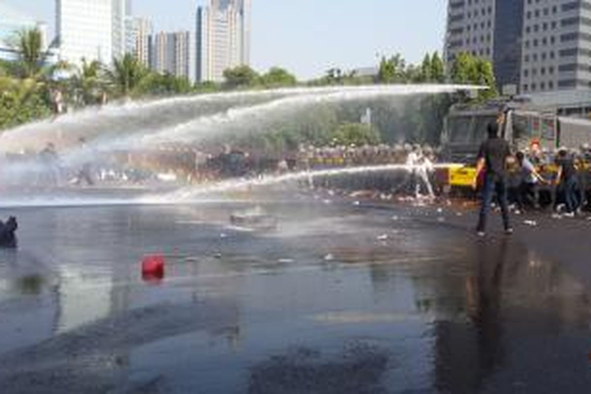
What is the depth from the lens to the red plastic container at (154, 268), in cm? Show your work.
Edge pixels: (153, 254), (153, 279)
Actual span across the view ≈ 27.0 cm
Span in the image = 279 - 254 = 25 px
Focal length ≈ 980 px
Distance from the camera = focal length · actual span / span in the image = 980 · 27.0 / 25 = 1058.4 cm
